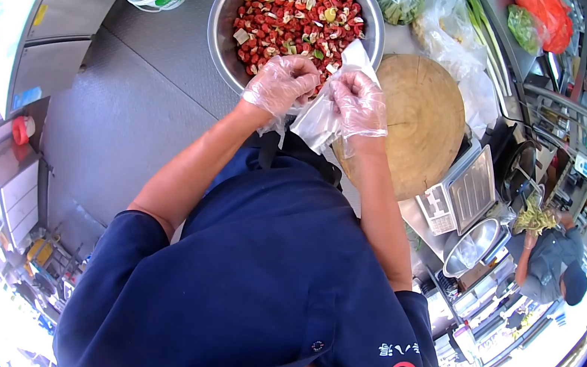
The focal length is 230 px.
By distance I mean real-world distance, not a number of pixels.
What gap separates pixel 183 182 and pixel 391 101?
47.8 cm

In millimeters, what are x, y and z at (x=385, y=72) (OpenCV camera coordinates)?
(216, -254, 456)

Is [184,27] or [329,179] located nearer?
[329,179]

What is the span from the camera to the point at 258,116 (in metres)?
0.306

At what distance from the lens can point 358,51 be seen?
28.1 cm

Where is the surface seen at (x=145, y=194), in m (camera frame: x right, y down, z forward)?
(-0.223, 0.020, 0.297)

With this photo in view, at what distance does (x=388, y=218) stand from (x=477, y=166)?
1.966ft

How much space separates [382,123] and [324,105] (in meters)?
0.089

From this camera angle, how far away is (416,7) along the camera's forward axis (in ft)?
1.345

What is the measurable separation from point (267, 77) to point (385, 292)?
0.319 meters

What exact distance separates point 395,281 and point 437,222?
601 mm

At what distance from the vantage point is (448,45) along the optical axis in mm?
401

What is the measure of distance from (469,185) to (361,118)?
0.646 meters

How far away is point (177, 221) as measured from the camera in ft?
1.092

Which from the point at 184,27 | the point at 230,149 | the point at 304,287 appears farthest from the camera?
the point at 184,27

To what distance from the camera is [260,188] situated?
33.8cm

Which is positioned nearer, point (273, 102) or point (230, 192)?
point (273, 102)

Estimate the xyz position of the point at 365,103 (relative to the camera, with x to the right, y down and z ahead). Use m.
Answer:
(0.100, -0.108, 0.290)

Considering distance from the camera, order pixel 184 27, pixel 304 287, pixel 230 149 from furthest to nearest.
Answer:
pixel 184 27 > pixel 230 149 > pixel 304 287

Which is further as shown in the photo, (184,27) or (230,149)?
(184,27)

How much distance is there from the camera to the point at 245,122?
0.997 feet

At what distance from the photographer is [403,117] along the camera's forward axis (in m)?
0.518

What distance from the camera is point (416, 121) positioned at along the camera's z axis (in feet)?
1.718
